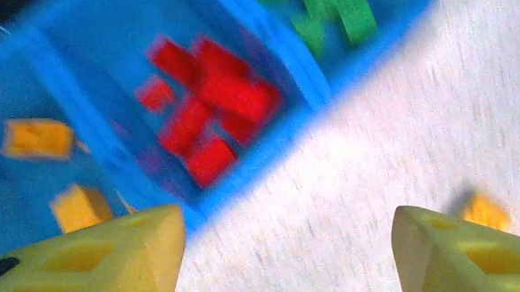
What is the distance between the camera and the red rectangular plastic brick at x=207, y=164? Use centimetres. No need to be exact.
It's roughly 32 centimetres from the lens.
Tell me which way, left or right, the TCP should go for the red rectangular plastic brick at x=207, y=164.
Left, I think.
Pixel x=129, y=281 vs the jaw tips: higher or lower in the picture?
In the picture, pixel x=129, y=281 appears lower than the jaw tips.
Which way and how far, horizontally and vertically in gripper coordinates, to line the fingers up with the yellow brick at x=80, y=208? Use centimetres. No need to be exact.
The sideways and vertical offset from the gripper's axis to the yellow brick at x=80, y=208 is 19 centimetres to the left and 17 centimetres down.
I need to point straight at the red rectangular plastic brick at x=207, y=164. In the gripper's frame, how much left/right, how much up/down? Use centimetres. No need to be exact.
Go 7 centimetres to the left and 13 centimetres down.
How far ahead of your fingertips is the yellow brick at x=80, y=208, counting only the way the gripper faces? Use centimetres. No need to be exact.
Still 17 centimetres.
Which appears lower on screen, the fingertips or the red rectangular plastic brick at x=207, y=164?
In the image, the fingertips appear lower than the red rectangular plastic brick at x=207, y=164.
